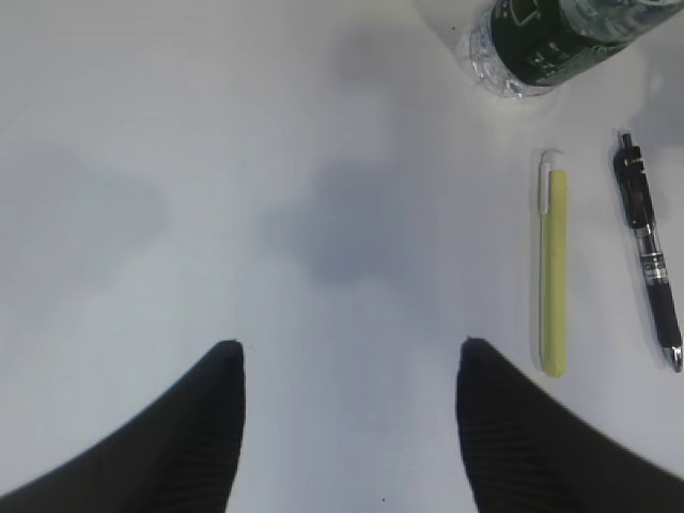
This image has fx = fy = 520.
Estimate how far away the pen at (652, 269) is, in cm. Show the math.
Physical span ≈ 14.7 cm
Edge pixels: (621, 134), (676, 370)
Apparent span = √((676 − 621)² + (370 − 134)²) = 242 px
Distance from the camera = focal length × physical span / apparent span = 520 × 14.7 / 242 = 31.6 cm
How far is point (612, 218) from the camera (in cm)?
32.4
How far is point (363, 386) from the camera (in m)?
0.275
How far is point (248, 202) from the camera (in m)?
0.270
